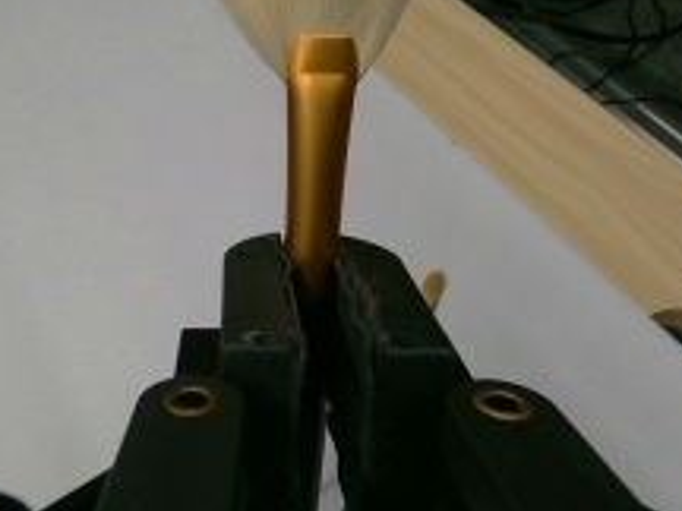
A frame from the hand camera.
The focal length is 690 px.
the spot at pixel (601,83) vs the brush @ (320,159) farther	spot at pixel (601,83)
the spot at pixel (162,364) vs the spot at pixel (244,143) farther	spot at pixel (244,143)
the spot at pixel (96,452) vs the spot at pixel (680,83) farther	spot at pixel (680,83)
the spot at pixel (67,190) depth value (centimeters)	35.6
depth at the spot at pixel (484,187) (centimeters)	36.4
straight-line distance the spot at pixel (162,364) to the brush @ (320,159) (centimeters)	23.8
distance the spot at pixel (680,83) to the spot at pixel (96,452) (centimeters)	140.2
